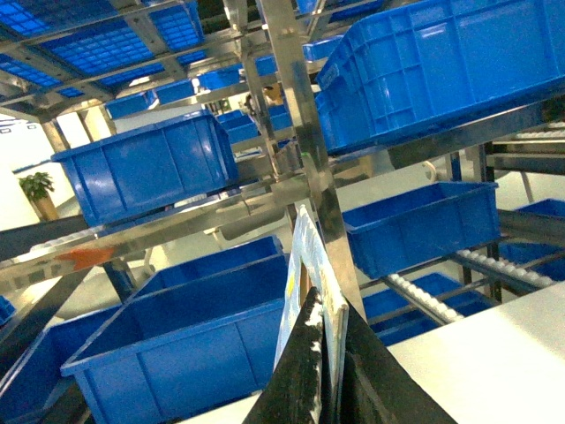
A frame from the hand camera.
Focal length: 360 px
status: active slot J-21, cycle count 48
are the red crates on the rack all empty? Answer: The crates on the rack are blue, not red, and I can't see inside all of them to say whether they're empty.
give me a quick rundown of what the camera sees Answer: A metal rack holds blue containers on several levels, with a pale flat surface in front of it. The dark gripper comes in from the bottom edge, with something pale and pointed at its tip. There's also a bit of green foliage over at the left.
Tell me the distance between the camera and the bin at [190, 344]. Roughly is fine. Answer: The depth is 66 centimeters.
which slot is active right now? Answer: The active slot is J-21.
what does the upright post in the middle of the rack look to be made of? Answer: It looks like metal, with a greyish, slightly shiny surface.
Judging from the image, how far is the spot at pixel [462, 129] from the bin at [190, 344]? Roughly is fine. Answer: 59 centimeters
